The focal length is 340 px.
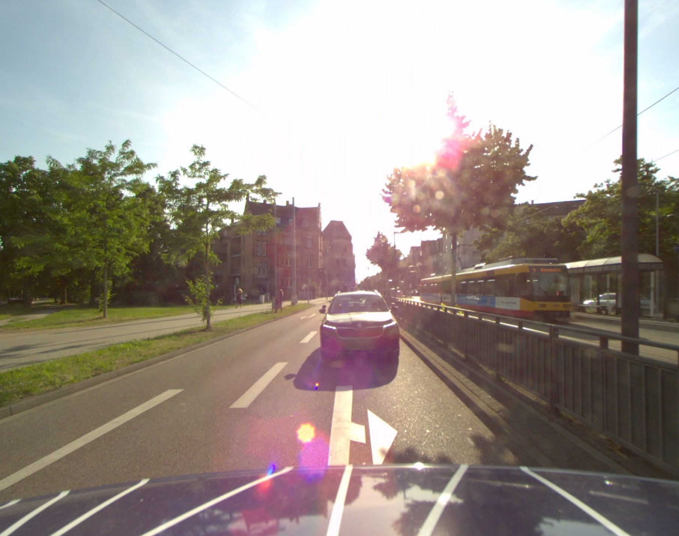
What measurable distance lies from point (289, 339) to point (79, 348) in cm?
616

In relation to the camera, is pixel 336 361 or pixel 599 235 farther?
pixel 599 235

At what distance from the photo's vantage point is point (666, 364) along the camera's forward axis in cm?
735

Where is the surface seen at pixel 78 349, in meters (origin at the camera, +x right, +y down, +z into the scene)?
(-7.35, 2.33, 9.70)

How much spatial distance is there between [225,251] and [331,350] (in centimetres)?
7041

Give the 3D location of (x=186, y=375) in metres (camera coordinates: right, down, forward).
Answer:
(-3.22, 2.29, 7.16)

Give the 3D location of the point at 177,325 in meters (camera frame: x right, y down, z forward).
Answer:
(-7.62, 2.73, 16.14)

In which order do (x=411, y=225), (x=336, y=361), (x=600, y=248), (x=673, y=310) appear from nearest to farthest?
(x=336, y=361)
(x=411, y=225)
(x=673, y=310)
(x=600, y=248)

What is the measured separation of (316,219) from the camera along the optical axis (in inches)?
2573

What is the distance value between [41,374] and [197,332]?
6522 millimetres

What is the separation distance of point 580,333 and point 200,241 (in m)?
15.0

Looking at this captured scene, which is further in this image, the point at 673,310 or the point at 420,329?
the point at 673,310

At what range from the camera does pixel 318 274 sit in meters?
63.6

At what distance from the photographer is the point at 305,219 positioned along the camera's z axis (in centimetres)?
6314

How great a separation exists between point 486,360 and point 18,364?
10031 millimetres

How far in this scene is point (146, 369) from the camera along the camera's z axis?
297 inches

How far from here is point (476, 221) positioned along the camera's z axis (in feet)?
28.0

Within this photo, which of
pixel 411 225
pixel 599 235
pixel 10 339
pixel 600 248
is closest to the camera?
pixel 411 225

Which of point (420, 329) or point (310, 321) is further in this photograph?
point (310, 321)

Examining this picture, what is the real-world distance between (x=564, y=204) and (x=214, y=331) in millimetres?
70298

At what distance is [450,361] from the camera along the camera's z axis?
6820 millimetres

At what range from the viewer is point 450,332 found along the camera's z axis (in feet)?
23.6

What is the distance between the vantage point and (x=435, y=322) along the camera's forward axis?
28.2 feet
